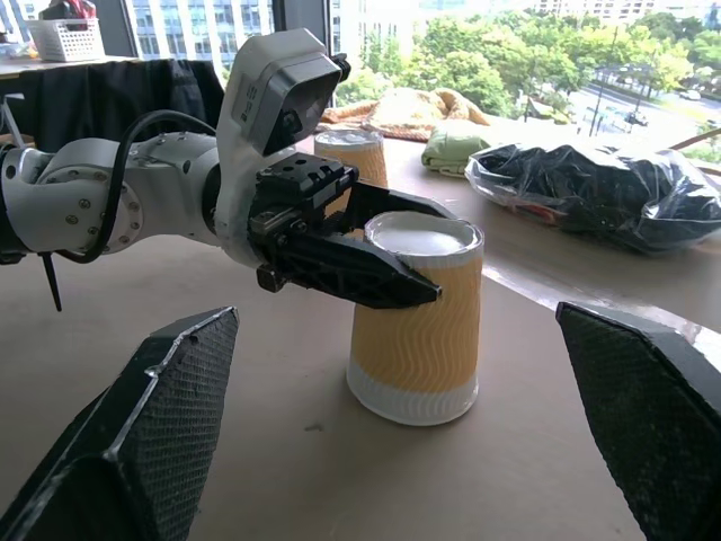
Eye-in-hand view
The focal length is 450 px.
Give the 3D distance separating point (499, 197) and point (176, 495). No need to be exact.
0.40 m

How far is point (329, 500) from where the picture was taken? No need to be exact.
0.18 m

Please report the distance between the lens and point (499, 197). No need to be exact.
0.41 m

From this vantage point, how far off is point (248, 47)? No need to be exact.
0.19 m

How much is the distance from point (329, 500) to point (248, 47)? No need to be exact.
0.19 m

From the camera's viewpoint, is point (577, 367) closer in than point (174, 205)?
yep

